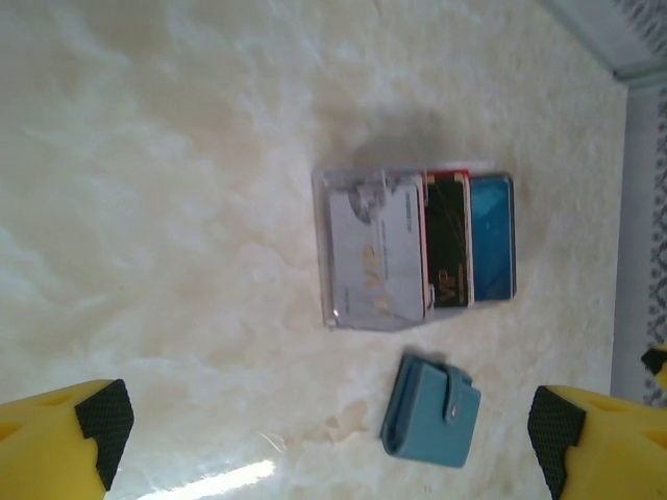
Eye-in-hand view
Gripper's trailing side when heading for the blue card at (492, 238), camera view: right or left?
left
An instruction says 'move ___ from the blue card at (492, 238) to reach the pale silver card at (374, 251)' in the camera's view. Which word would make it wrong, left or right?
right
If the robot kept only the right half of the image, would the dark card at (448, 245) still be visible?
yes
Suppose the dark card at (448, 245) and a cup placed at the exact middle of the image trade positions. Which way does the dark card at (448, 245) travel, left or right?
left
